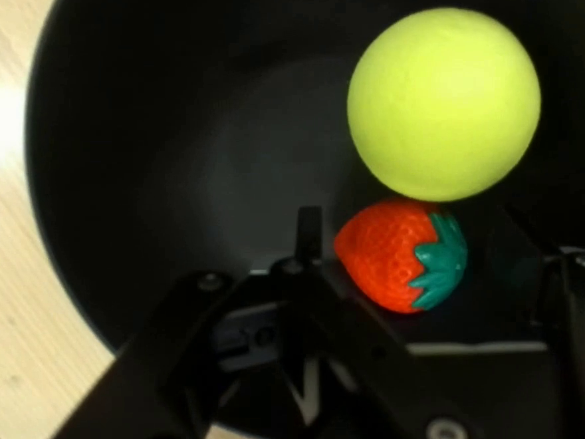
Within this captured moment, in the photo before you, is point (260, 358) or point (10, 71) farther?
point (10, 71)

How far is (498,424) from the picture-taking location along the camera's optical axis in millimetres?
73

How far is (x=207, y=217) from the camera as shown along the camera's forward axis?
202 mm

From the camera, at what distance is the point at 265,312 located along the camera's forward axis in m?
0.11

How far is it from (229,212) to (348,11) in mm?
91

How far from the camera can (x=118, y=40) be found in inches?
6.44

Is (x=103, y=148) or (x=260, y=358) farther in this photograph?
(x=103, y=148)

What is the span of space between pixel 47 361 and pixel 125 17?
16.0cm

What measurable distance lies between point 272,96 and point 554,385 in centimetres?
14.8

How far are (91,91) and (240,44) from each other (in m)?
0.06

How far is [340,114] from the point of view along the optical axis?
0.639 ft

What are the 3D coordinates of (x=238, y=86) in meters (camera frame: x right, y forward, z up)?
(-0.021, 0.193, 0.052)

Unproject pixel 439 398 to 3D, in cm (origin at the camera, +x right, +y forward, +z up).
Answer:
(2.2, 7.0, -2.6)

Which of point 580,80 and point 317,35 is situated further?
point 317,35

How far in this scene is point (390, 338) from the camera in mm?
85

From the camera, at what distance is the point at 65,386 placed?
0.24 m

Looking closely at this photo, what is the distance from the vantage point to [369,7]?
17.8cm

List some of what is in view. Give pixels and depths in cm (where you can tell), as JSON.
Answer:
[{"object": "yellow ball", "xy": [443, 104]}, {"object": "little strawberry", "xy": [401, 254], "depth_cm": 15.6}]
